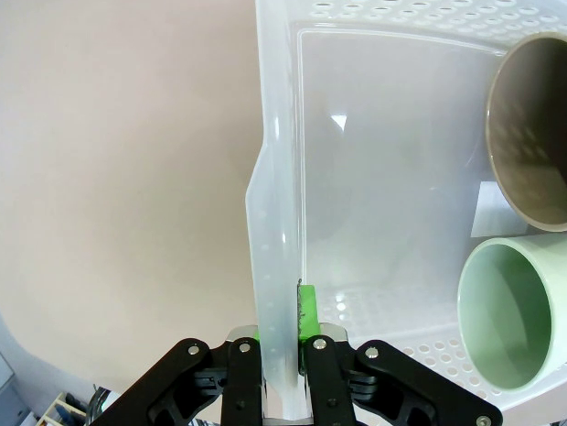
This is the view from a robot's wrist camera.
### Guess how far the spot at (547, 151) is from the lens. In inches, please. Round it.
6

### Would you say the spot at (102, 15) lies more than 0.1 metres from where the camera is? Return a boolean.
True

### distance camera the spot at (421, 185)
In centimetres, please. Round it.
20

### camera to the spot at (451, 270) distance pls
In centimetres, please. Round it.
23

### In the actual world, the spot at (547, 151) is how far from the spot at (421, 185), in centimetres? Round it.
9

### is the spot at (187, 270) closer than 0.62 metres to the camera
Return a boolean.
True

